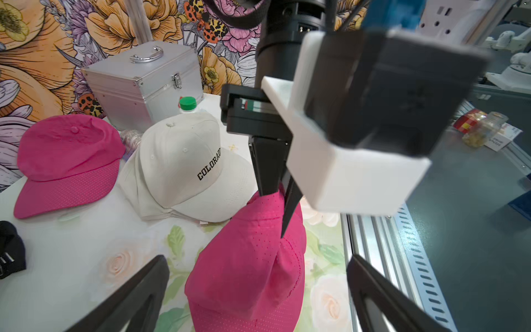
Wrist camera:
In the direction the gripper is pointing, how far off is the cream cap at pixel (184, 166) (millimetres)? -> About 236 mm
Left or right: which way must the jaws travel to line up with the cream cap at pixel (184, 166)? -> Left
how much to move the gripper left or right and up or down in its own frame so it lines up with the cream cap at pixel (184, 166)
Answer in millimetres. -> 138 mm to the left, 75 mm down
